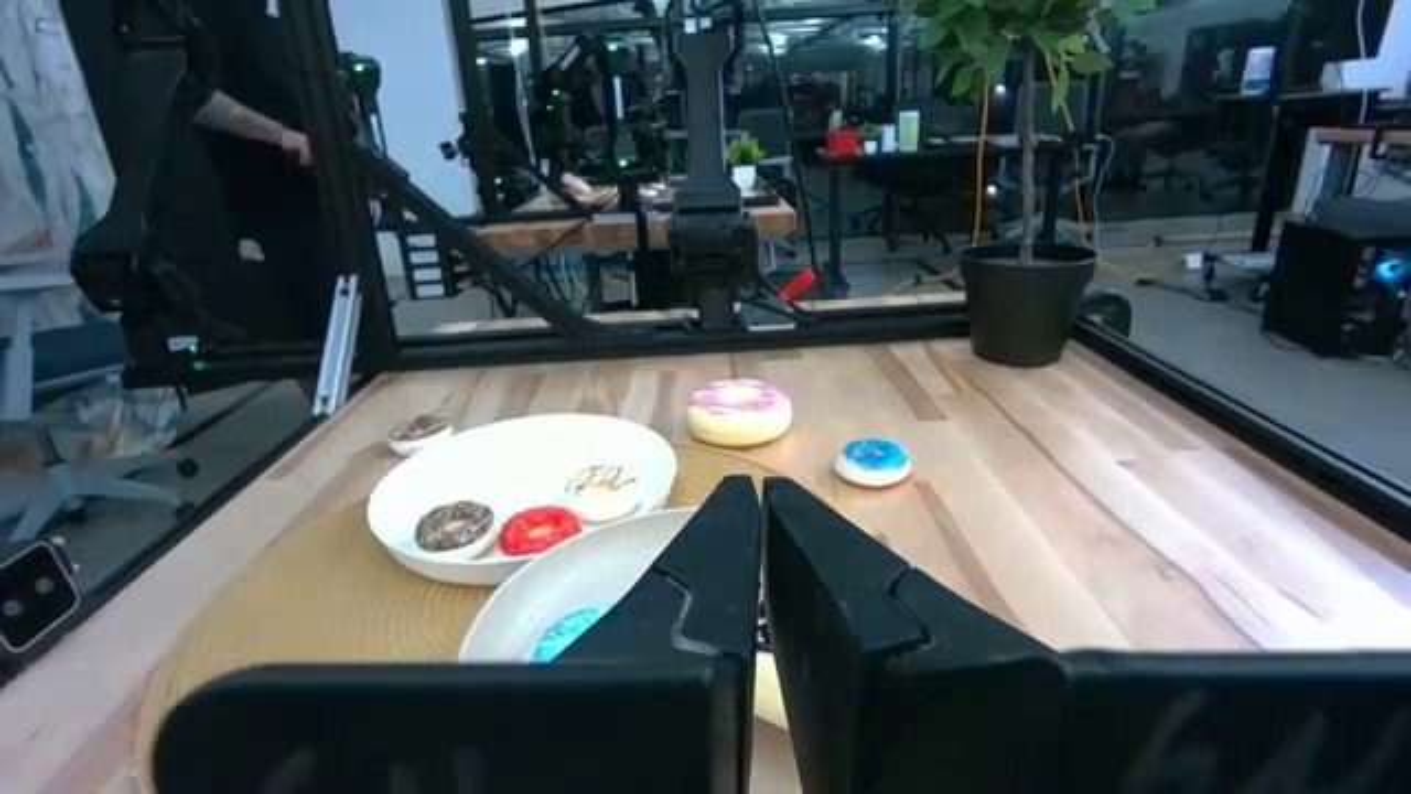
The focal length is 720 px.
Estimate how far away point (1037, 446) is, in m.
0.512
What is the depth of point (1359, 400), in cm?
262.1
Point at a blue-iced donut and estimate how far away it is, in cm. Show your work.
Pixel: (874, 462)
Edge pixels: (836, 463), (909, 463)
Size in pixels = 909 - 836 = 73 px
Real size ≈ 4.8 cm
Distance = focal length × real size / size in pixels = 720 × 4.8 / 73 = 47.3 cm
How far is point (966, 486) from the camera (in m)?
0.468
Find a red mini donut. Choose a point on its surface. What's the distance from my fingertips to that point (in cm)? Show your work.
Where the fingertips would meet: pixel (771, 520), depth ≈ 10.9 cm
Red mini donut: pixel (545, 526), depth ≈ 40.9 cm
Ahead = object depth - fingertip depth = 40.9 - 10.9 = 30.0 cm
Right of the fingertips ≈ -9.9 cm
Down from the fingertips ≈ 5.4 cm
Straight-line distance = √(ahead² + right² + down²) = √(30.0² + (-9.9)² + 5.4²) = 32.0 cm
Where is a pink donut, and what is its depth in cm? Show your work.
Pixel: (728, 398)
Edge pixels: (691, 397), (788, 397)
Size in pixels = 788 - 691 = 97 px
Real size ≈ 7.7 cm
Distance = focal length × real size / size in pixels = 720 × 7.7 / 97 = 57.2 cm
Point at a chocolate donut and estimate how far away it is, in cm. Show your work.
Pixel: (453, 528)
Edge pixels: (414, 538), (493, 515)
Size in pixels = √((493 - 414)² + (538 - 515)²) = 82 px
Real size ≈ 4.5 cm
Distance = focal length × real size / size in pixels = 720 × 4.5 / 82 = 39.5 cm
